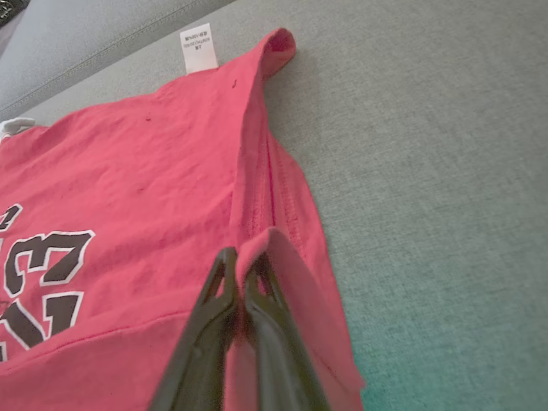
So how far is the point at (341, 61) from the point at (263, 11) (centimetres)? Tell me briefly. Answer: Somewhere around 12.3 centimeters.
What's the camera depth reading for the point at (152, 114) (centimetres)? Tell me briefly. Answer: 23.8 centimeters.
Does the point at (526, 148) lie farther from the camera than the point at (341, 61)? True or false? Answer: false
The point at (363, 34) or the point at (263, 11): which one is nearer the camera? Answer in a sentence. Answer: It looks like the point at (363, 34) is nearer.
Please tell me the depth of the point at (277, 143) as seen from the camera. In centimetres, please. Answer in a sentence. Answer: The depth is 19.4 centimeters.
